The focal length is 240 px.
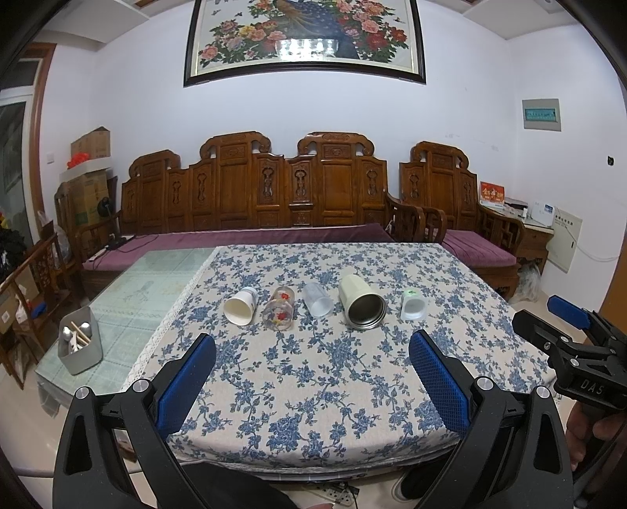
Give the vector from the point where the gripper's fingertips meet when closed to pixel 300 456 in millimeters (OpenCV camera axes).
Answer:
(-18, 239, 136)

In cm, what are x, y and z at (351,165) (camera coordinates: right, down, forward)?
(26.1, -68.5, 152.3)

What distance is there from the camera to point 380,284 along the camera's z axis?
69.7 centimetres

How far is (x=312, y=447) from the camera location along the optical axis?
0.900 ft

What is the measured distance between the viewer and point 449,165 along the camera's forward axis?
1.501 m

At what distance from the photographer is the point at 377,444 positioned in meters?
0.275

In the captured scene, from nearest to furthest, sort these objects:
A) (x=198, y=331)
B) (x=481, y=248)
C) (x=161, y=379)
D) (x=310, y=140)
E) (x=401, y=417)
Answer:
(x=161, y=379), (x=401, y=417), (x=198, y=331), (x=481, y=248), (x=310, y=140)

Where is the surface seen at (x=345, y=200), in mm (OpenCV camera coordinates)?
(215, -443, 1576)

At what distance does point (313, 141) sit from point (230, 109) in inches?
25.76

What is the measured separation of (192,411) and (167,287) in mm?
483

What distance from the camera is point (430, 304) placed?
23.38 inches

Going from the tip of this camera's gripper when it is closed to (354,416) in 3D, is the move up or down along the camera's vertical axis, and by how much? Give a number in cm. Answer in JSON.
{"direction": "down", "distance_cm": 20.2}

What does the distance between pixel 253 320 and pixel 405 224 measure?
3.297 ft

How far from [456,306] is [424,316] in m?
0.134

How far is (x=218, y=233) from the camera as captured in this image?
149.7cm

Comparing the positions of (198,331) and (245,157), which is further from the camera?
(245,157)

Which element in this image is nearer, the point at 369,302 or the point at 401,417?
the point at 401,417

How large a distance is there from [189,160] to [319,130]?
971 mm

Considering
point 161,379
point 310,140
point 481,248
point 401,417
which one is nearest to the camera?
point 161,379

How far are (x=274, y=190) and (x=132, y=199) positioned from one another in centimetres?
121.3

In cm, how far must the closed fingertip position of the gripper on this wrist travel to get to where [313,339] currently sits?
37.7

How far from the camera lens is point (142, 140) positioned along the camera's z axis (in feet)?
4.551

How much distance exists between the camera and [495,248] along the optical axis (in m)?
1.222

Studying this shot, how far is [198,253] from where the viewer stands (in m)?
0.913

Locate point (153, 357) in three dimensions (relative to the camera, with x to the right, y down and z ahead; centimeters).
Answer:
(-34.1, 19.4, 40.6)

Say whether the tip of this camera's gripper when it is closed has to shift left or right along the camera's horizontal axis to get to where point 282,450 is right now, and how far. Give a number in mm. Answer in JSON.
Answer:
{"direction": "left", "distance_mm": 44}

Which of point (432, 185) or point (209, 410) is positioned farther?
point (432, 185)
